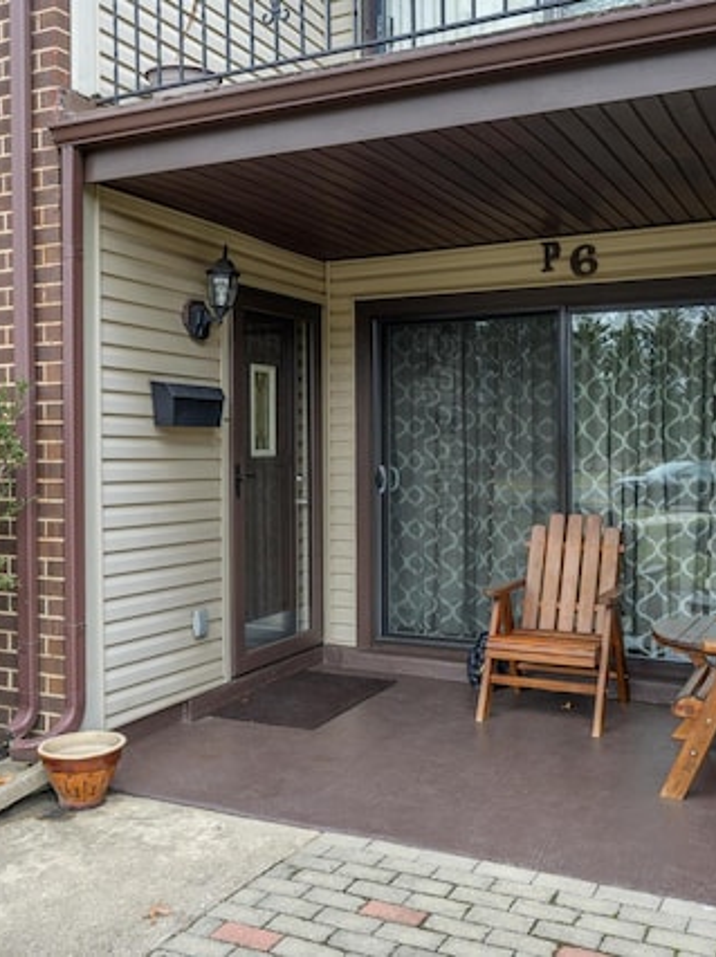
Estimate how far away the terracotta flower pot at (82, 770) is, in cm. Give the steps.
Edges: (36, 749), (124, 749)
True size ≈ 30.1 cm
Size in the image = 124 - 36 = 88 px
Focal length ≈ 940 px
Distance = focal length · true size / size in the image = 940 · 30.1 / 88 = 321.5 cm
